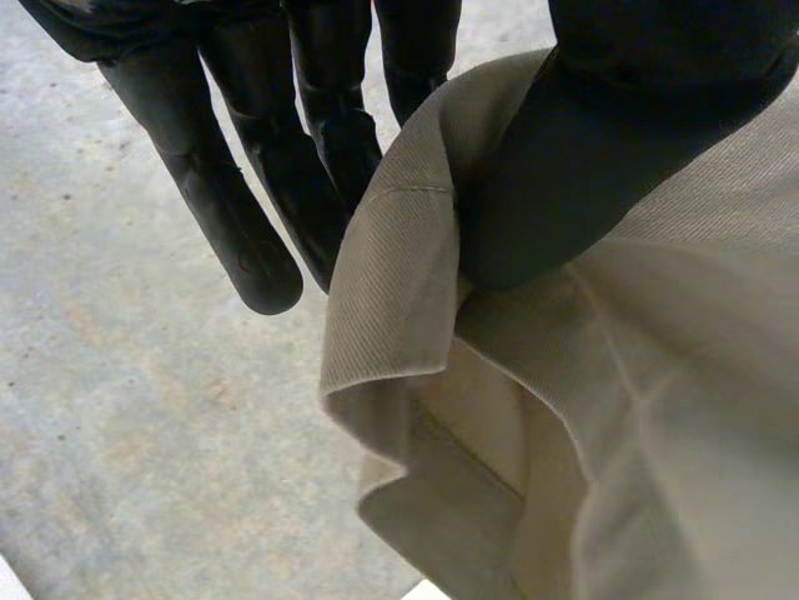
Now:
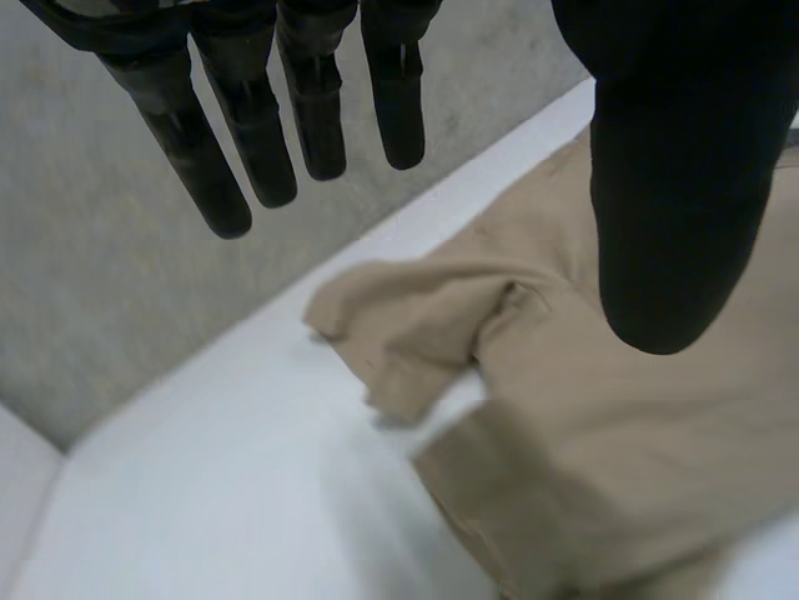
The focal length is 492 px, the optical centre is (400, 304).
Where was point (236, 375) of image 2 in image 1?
out of view
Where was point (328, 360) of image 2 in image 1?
out of view
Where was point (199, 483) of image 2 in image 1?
out of view
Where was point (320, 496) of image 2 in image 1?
out of view
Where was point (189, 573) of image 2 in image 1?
out of view
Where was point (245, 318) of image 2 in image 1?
out of view
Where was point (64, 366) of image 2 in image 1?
out of view
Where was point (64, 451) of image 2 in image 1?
out of view
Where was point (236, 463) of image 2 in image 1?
out of view
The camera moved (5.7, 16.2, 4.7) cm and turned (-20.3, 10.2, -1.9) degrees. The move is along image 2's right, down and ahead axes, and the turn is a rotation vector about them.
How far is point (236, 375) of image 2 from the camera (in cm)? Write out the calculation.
Same point in image 1: out of view, so can't triangulate
Depth by eye ≈ 58.7 cm
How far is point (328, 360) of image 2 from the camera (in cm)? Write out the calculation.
Same point in image 1: out of view, so can't triangulate
Depth by eye ≈ 49.8 cm
